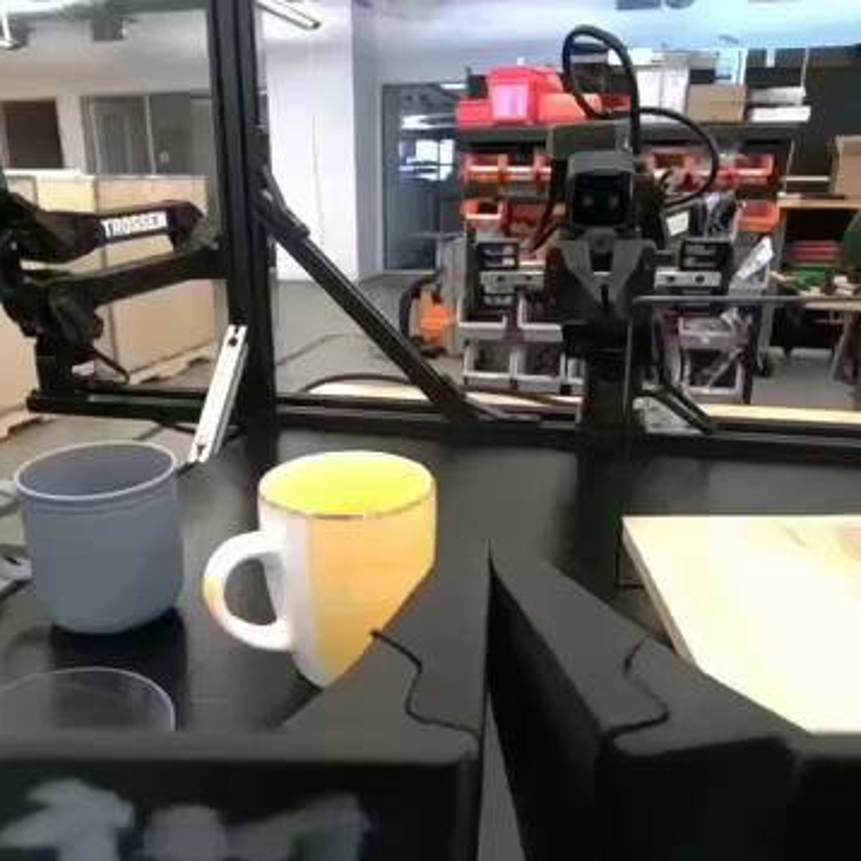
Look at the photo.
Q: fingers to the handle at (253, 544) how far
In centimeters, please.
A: 26.6
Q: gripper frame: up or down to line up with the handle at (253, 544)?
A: down
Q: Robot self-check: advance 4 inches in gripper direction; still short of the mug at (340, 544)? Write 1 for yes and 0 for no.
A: 1
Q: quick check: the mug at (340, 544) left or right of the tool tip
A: left
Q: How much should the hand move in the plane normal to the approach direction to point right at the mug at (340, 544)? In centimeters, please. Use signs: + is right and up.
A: [-3.9, -11.0]
